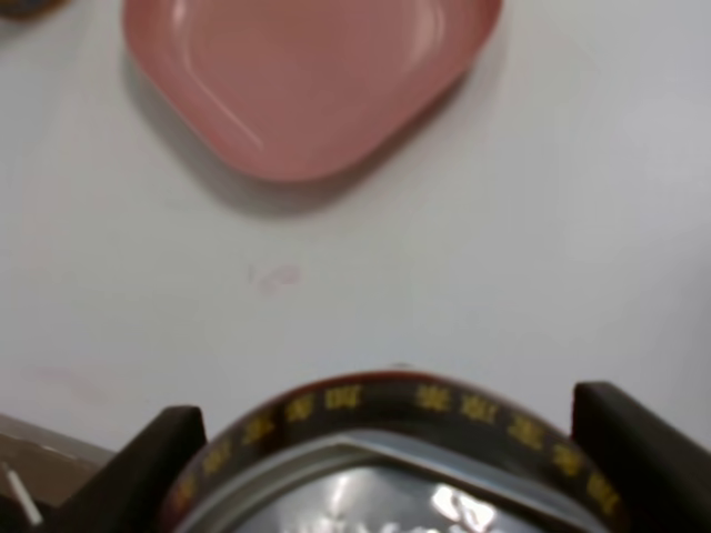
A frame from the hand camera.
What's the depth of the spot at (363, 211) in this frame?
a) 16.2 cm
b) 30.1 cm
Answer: b
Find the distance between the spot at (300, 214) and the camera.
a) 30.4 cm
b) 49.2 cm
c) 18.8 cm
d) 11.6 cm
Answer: a
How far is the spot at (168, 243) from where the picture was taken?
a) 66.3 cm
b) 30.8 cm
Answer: b
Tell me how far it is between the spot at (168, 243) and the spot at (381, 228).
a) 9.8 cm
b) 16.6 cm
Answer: a
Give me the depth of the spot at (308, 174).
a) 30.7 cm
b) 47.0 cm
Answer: a
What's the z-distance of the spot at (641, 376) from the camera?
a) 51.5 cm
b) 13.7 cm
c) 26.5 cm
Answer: c
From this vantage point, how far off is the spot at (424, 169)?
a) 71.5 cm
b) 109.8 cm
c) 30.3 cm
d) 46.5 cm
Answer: c
